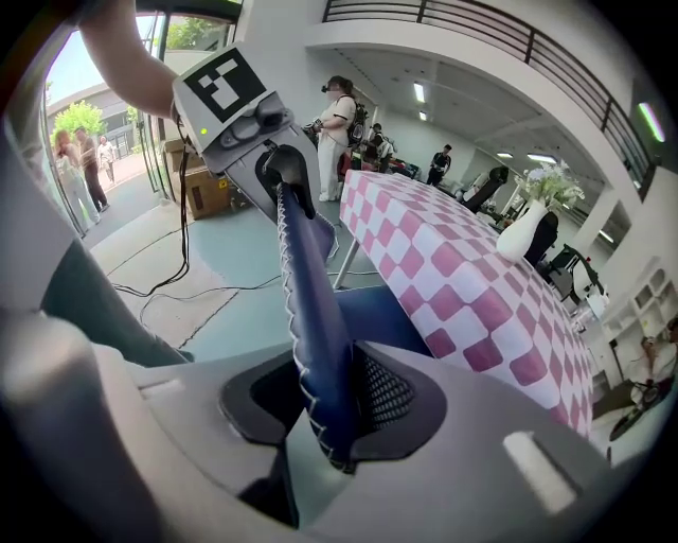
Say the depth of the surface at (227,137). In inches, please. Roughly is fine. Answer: about 4 in
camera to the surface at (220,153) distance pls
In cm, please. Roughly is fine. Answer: about 11 cm
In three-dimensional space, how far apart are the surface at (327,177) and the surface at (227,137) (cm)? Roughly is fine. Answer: about 191 cm
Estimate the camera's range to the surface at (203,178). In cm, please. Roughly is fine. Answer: about 117 cm
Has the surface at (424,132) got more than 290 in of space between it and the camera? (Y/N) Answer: N
